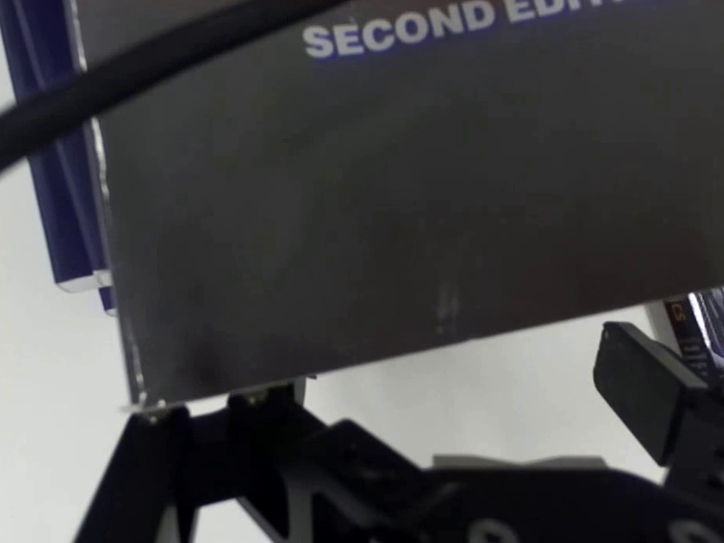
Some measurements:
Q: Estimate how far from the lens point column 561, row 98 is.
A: I'd estimate 11.1 cm.
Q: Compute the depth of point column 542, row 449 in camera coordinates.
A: Its depth is about 21.3 cm.
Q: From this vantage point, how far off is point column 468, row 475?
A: It's roughly 8.5 cm from the lens.
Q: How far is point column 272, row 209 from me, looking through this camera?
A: The depth is 10.3 cm.
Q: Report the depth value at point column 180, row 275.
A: About 10.0 cm from the camera.
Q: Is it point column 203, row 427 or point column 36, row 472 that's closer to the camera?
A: The nearer one is point column 203, row 427.
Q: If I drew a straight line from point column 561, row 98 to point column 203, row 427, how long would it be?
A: Just about 10.1 cm.
